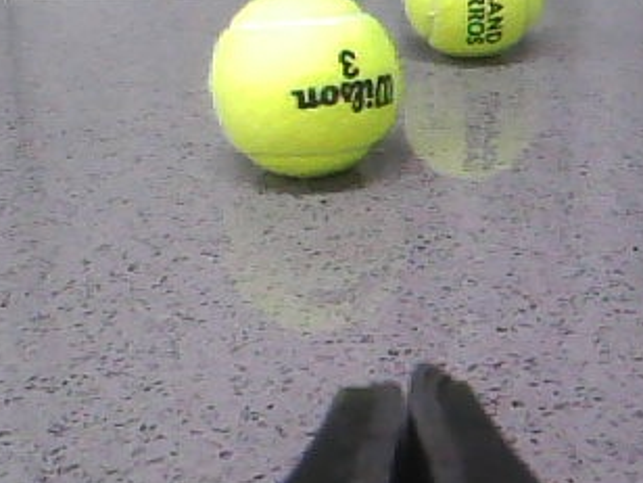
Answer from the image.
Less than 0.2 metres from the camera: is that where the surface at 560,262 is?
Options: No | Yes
No
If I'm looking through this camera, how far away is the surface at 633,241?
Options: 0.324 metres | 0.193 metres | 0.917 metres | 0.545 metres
0.324 metres
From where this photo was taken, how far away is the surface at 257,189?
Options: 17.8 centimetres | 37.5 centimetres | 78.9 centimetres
37.5 centimetres
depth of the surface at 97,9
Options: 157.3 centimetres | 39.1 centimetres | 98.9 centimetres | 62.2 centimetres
62.2 centimetres
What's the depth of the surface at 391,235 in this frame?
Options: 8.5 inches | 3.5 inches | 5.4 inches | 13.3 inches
13.3 inches
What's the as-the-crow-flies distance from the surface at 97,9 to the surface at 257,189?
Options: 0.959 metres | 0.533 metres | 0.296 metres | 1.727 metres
0.296 metres
